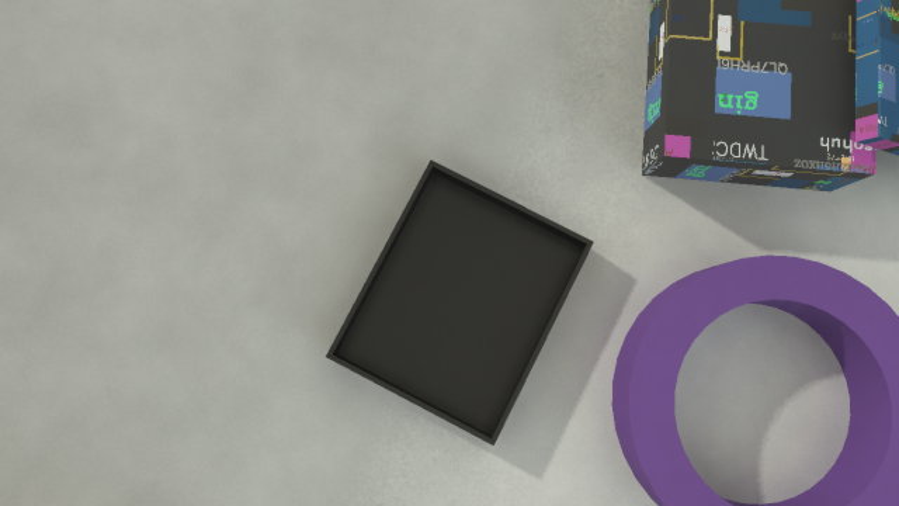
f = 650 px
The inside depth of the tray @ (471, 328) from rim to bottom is 1.0 centimetres.
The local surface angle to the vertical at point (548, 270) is 90°.
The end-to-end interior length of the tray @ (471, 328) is 8.1 centimetres.
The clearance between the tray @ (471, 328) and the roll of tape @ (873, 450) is 2.9 centimetres.
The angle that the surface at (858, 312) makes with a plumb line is 90°.
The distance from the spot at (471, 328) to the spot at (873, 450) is 15.0 centimetres.
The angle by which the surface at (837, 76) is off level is 0°.
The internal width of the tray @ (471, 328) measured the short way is 6.6 centimetres.
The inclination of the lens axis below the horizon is 82°.
